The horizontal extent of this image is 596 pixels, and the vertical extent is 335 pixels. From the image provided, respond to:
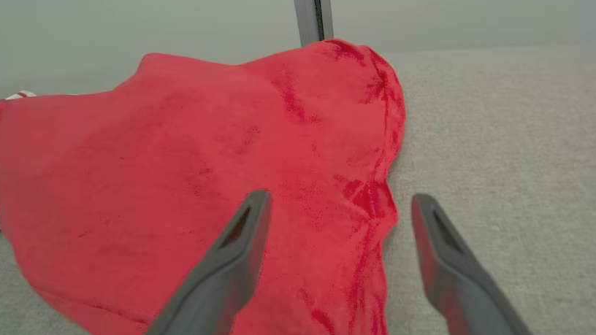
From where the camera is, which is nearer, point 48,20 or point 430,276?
point 430,276

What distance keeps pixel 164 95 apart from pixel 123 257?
108 mm

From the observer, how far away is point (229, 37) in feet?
2.363

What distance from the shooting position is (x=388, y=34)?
2.148 ft

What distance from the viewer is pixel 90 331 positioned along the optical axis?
0.175m

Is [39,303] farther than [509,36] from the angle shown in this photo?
No

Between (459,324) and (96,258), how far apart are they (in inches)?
7.05

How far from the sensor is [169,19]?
2.369 ft

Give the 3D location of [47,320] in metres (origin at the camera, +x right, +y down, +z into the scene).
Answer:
(-0.124, 0.077, 0.187)

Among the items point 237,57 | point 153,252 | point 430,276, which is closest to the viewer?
point 430,276

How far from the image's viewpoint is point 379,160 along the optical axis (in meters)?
0.219

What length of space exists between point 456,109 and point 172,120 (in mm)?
206

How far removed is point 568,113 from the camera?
247mm

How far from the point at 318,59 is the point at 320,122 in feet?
0.256

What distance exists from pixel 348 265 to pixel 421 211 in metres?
0.081

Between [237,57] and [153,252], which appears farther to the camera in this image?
[237,57]

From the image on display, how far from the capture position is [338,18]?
65.8 centimetres

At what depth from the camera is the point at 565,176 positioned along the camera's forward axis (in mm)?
198

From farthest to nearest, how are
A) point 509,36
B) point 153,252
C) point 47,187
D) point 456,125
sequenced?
point 509,36
point 456,125
point 47,187
point 153,252

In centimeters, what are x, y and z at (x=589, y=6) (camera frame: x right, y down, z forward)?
(49.1, -27.4, 54.3)

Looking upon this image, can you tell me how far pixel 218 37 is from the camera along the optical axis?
28.46 inches

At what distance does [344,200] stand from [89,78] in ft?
1.309

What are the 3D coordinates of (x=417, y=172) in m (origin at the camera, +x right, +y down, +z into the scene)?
(0.076, 0.003, 0.219)
